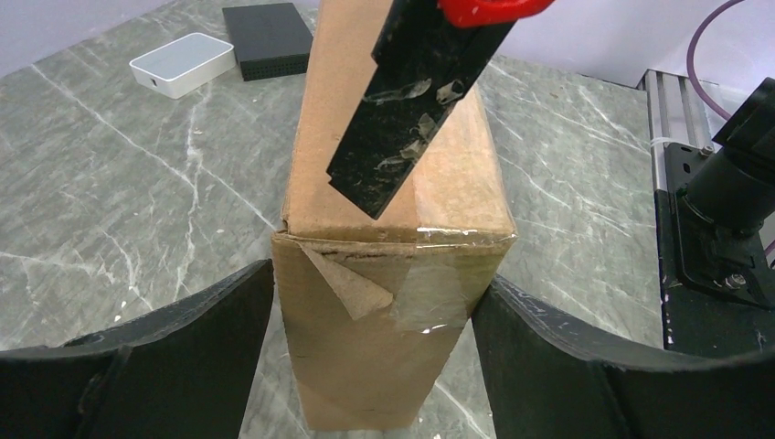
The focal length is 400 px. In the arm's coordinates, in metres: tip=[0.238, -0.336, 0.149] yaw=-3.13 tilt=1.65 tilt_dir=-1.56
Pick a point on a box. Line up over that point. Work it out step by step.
Box: at (383, 279)
Spot straight below the gripper: (365, 397)
Offset right in the picture ≈ 0.004 m
Offset up in the picture ≈ -0.028 m, ignoring height (the point only appears above the landing spot because of the viewpoint)
Picture right, in the arm's axes = (cos(yaw), sin(yaw)) = (cos(-3.13), sin(-3.13)) = (-1.000, -0.012)
Picture up, in the arm's axes = (-sin(yaw), cos(yaw)) = (0.012, -1.000)
Move = offset right * picture right + offset up * picture up = 0.004 * (-1.000, -0.012) + (-0.028) * (0.012, -1.000) = (-0.004, 0.028) m
New position = tip + move = (0.238, -0.336) + (-0.004, 0.028) = (0.234, -0.308) m
Length of the move = sqrt((-0.004)^2 + 0.028^2) = 0.028 m
Lined up to begin with (within 0.02 m)? 0.028 >= 0.02, so no
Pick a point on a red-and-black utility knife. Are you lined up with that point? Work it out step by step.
Red-and-black utility knife: at (442, 36)
Spot straight below the gripper: (365, 397)
Offset right in the picture ≈ 0.010 m
Offset up in the picture ≈ -0.029 m, ignoring height (the point only appears above the landing spot because of the viewpoint)
Picture right, in the arm's axes = (cos(yaw), sin(yaw)) = (cos(-3.13), sin(-3.13)) = (-1.000, -0.012)
Picture up, in the arm's axes = (-sin(yaw), cos(yaw)) = (0.012, -1.000)
Move = offset right * picture right + offset up * picture up = 0.010 * (-1.000, -0.012) + (-0.029) * (0.012, -1.000) = (-0.010, 0.029) m
New position = tip + move = (0.238, -0.336) + (-0.010, 0.029) = (0.228, -0.307) m
Length of the move = sqrt((-0.010)^2 + 0.029^2) = 0.031 m
Lined up (within 0.02 m)? 0.031 >= 0.02, so no
